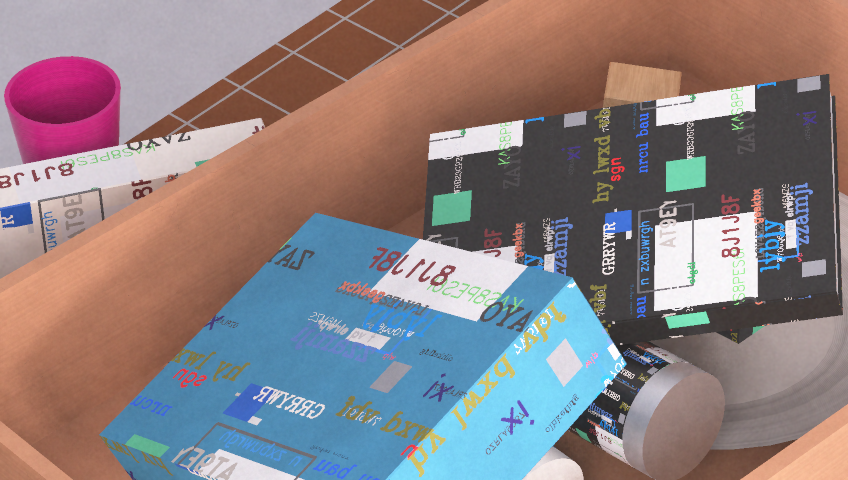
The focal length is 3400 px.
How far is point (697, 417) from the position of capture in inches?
72.04

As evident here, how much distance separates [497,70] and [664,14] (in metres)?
0.15

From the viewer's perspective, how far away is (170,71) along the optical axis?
321.1 centimetres

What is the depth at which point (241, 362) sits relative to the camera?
1735mm

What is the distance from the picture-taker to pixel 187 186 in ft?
6.28

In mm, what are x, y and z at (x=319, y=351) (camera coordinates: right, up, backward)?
(-52, -56, -1706)

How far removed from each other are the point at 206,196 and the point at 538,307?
0.35m

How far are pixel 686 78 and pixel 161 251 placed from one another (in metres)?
0.41

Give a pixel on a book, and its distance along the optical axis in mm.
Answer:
[659,206], 1867 mm

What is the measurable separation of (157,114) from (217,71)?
83 mm

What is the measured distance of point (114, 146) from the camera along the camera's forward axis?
2.01m

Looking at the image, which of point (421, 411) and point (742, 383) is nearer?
point (421, 411)

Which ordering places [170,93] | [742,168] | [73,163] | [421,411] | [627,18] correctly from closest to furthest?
[421,411] < [742,168] < [73,163] < [627,18] < [170,93]

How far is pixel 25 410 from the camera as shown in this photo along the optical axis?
190.7cm

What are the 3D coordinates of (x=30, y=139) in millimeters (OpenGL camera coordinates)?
(-234, 60, -2021)

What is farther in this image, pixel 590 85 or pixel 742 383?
pixel 590 85

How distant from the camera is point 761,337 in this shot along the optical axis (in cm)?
196.9

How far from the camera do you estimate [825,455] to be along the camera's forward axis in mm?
1746
